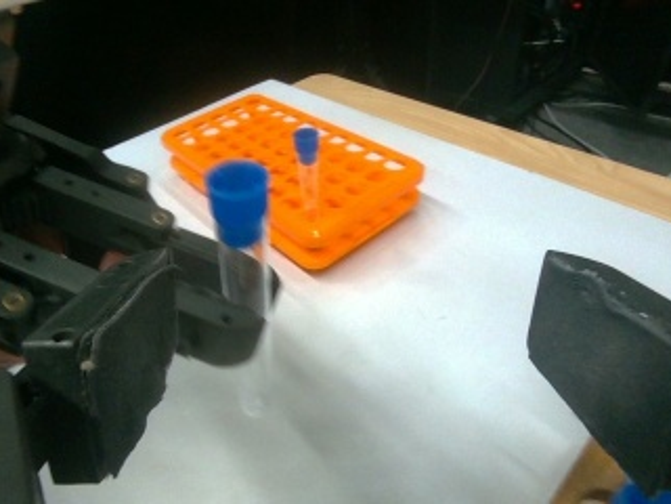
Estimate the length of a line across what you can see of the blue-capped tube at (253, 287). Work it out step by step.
Real size: about 1.4 cm
Edges: (222, 289), (271, 287)
Size in the image = sqrt((271 - 222)^2 + (289 - 287)^2) = 49 px
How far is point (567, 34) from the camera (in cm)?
165.9
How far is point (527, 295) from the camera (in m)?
0.312
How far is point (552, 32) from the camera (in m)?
1.628
